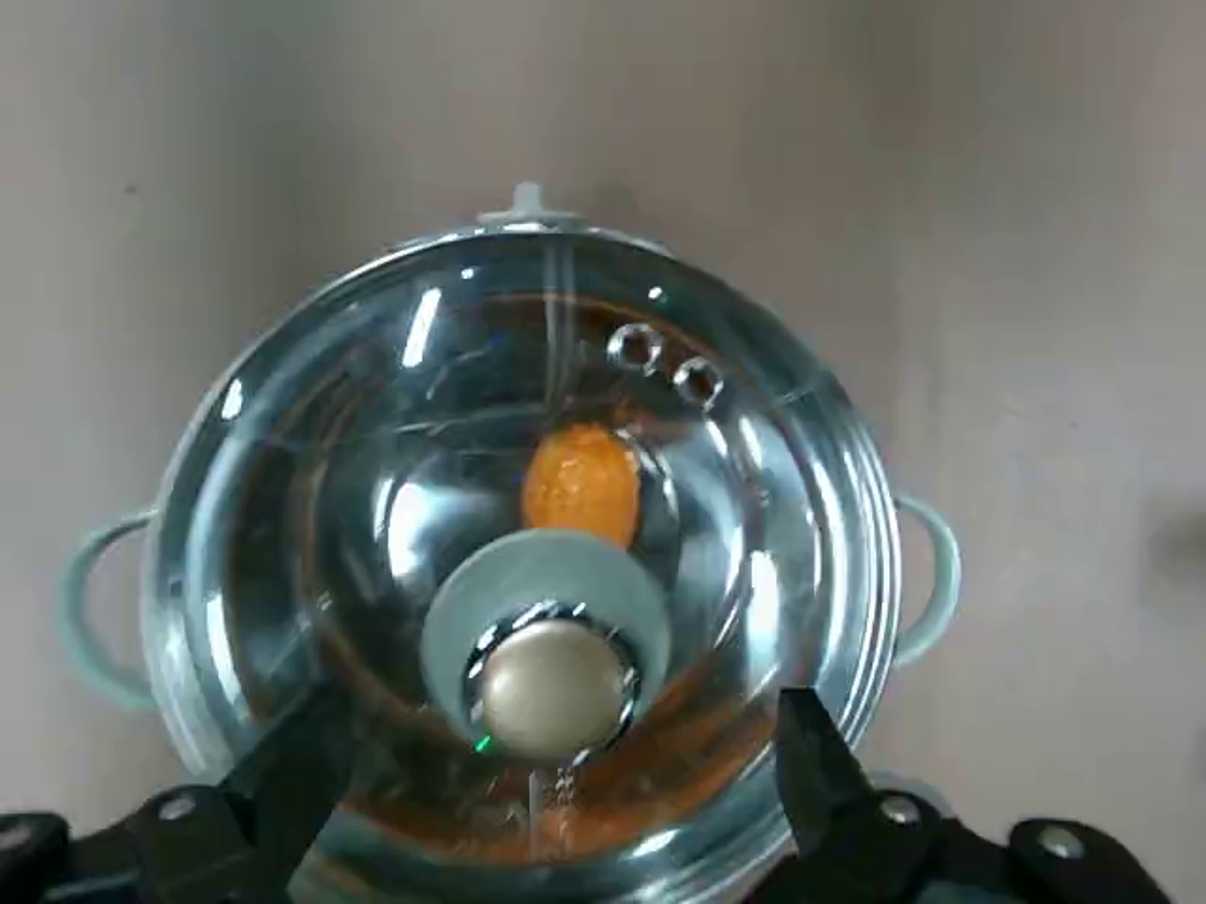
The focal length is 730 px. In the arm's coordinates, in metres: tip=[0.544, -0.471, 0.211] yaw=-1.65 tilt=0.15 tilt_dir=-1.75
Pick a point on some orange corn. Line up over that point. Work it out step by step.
Orange corn: pixel (579, 483)
Where the gripper would land: (564, 681)
Offset right in the picture: about 0.015 m
Offset up in the picture: about 0.024 m
Picture right, in the arm's axes = (cos(yaw), sin(yaw)) = (cos(-1.65), sin(-1.65)) = (-0.079, -0.997)
Picture up, in the arm's axes = (-sin(yaw), cos(yaw)) = (0.997, -0.079)
Move = offset right * picture right + offset up * picture up = 0.015 * (-0.079, -0.997) + 0.024 * (0.997, -0.079) = (0.023, -0.017) m
Target = tip + move = (0.544, -0.471) + (0.023, -0.017) = (0.567, -0.488) m
Length of the move = sqrt(0.023^2 + (-0.017)^2) = 0.029 m
Lined up before moving (within 0.02 m)? 0.029 >= 0.02, so no
